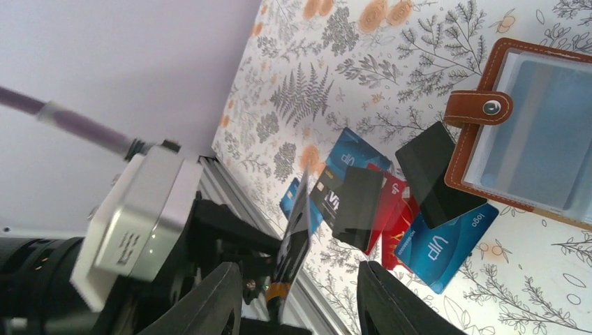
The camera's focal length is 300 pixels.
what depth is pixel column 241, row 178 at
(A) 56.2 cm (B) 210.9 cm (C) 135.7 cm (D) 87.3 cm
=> A
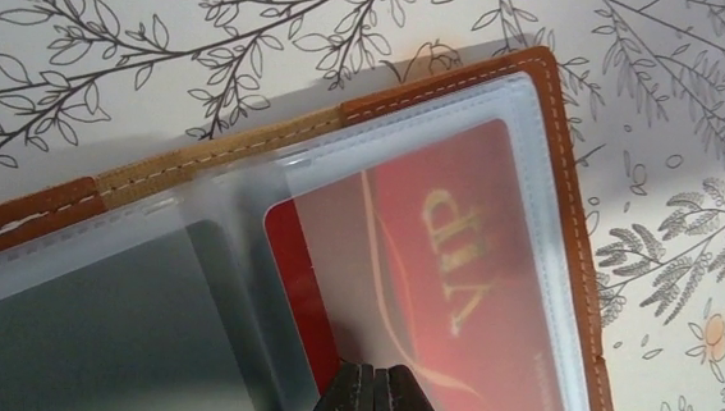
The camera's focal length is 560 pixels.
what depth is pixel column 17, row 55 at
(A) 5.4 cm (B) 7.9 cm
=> B
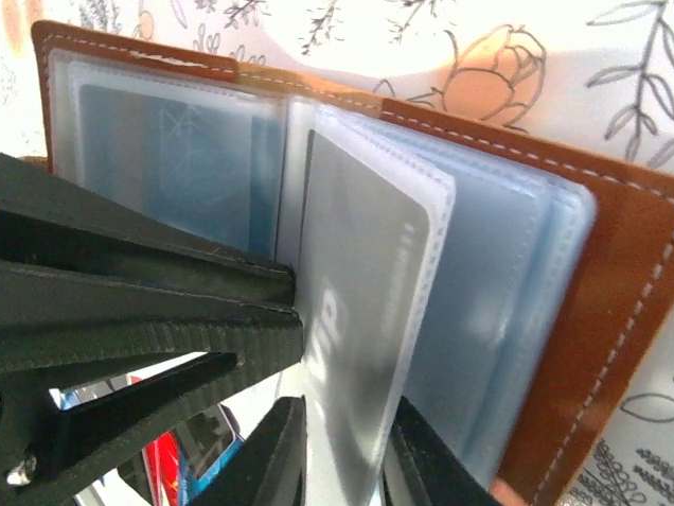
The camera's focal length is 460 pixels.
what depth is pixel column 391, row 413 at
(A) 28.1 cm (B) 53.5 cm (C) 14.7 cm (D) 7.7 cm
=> D
